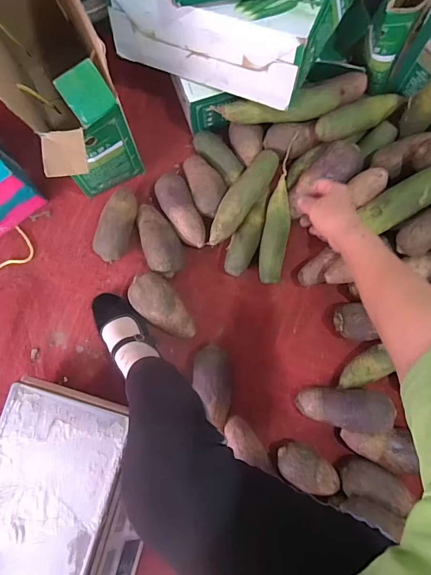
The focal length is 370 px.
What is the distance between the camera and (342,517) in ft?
1.464

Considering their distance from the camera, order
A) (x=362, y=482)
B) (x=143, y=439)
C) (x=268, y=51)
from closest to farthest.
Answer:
1. (x=143, y=439)
2. (x=268, y=51)
3. (x=362, y=482)

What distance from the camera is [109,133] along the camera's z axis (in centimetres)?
64.8

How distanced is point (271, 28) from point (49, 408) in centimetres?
73.2

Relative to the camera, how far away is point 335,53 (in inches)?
29.79

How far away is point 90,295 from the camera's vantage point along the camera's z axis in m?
0.813

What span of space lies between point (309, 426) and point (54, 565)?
0.513 metres

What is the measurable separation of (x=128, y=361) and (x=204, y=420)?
9.78 inches

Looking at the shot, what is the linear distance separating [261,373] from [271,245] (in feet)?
0.872

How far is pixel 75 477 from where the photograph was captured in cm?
65.0

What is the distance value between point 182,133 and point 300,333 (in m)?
0.527

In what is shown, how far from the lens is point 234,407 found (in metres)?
0.769

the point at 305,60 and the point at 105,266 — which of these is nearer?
the point at 305,60

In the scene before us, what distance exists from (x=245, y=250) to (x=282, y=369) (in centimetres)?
25.7

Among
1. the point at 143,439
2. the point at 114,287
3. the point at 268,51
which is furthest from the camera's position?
the point at 114,287

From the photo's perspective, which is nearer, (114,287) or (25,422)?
(25,422)

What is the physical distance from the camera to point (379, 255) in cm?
40.9

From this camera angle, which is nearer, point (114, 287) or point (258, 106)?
point (258, 106)

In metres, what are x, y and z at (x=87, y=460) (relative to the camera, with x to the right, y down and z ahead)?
(-0.224, 0.304, 0.654)

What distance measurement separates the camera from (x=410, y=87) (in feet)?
2.428

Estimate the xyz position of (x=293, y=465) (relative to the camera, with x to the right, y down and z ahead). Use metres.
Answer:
(0.142, 0.324, 0.681)

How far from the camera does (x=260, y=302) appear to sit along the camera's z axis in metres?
0.797

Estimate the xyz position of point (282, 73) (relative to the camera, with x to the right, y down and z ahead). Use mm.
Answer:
(112, -361, 628)
